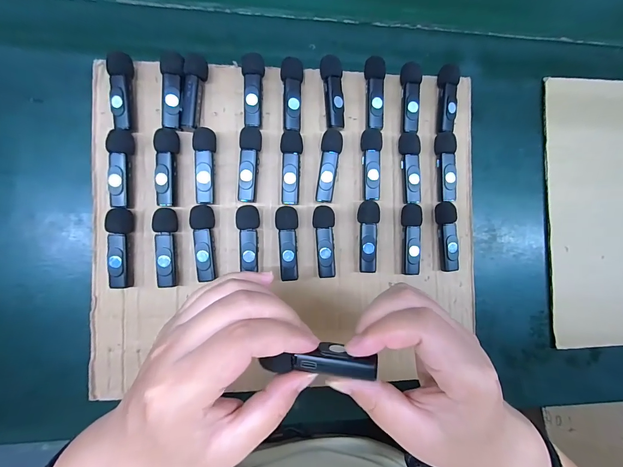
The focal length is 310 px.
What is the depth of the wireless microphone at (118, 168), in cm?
26.3
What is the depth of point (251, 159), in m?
0.268
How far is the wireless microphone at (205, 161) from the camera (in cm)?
27.1
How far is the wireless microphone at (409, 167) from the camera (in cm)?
29.3
